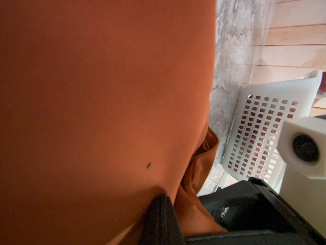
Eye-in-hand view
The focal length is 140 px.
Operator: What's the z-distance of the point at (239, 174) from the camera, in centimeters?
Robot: 30 centimeters
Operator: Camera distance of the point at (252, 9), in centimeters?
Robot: 19 centimeters
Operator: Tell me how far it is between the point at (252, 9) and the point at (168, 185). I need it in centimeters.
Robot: 24 centimeters
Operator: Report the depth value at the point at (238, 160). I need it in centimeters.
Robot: 30 centimeters
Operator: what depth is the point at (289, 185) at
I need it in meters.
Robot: 0.11 meters
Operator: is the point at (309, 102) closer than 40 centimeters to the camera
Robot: yes
